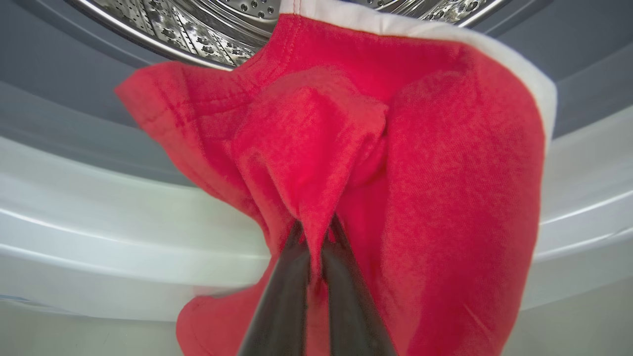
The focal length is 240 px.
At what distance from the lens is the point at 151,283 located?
0.163 metres

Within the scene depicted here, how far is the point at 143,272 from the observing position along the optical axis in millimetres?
154

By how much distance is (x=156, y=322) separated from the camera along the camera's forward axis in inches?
12.37

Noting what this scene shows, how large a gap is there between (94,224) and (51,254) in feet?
0.110

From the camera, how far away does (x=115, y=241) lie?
0.481 feet

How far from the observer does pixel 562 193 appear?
0.372ft

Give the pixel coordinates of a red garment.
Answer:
[420, 163]

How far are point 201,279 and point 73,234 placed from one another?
0.081m

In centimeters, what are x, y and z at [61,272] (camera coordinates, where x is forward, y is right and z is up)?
(14.6, -16.4, -6.4)

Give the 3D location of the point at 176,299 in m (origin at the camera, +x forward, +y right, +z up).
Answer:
(0.195, -0.115, -0.105)

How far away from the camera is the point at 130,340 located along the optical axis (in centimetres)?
30.4

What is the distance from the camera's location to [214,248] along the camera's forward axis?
16.2 cm

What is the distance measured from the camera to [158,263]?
157mm
